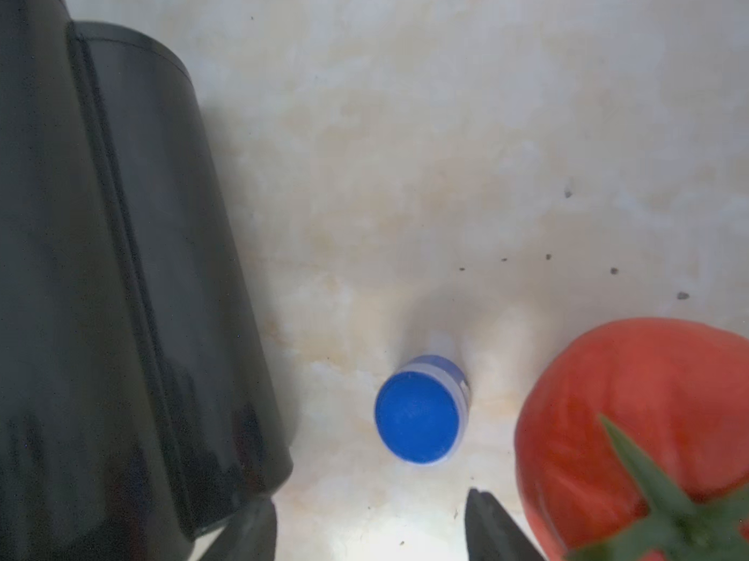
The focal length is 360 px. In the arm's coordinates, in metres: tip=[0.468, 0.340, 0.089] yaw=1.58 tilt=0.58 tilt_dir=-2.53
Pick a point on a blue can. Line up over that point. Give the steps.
Blue can: pixel (419, 409)
Spot straight below the gripper: (413, 439)
Error right in the picture ≈ 0.002 m
Error up in the picture ≈ 0.011 m
Picture right, in the arm's axes = (cos(yaw), sin(yaw)) = (cos(1.58), sin(1.58)) = (-0.009, 1.000)
Picture up, in the arm's axes = (-sin(yaw), cos(yaw)) = (-1.000, -0.009)
Move = error right * picture right + error up * picture up = 0.002 * (-0.009, 1.000) + 0.011 * (-1.000, -0.009) = (-0.011, 0.002) m
New position = tip + move = (0.468, 0.340) + (-0.011, 0.002) = (0.457, 0.342) m
Length of the move = sqrt((-0.011)^2 + 0.002^2) = 0.011 m
Lined up already (within 0.02 m)? 0.011 < 0.02, so yes
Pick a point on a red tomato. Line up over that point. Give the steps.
Red tomato: pixel (672, 426)
Spot straight below the gripper: (413, 439)
Error right in the picture ≈ 0.070 m
Error up in the picture ≈ 0.021 m
Picture right, in the arm's axes = (cos(yaw), sin(yaw)) = (cos(1.58), sin(1.58)) = (-0.009, 1.000)
Picture up, in the arm's axes = (-sin(yaw), cos(yaw)) = (-1.000, -0.009)
Move = error right * picture right + error up * picture up = 0.070 * (-0.009, 1.000) + 0.021 * (-1.000, -0.009) = (-0.022, 0.070) m
New position = tip + move = (0.468, 0.340) + (-0.022, 0.070) = (0.446, 0.410) m
Length of the move = sqrt((-0.022)^2 + 0.070^2) = 0.073 m
Lined up already (within 0.02 m)? 0.073 >= 0.02, so no
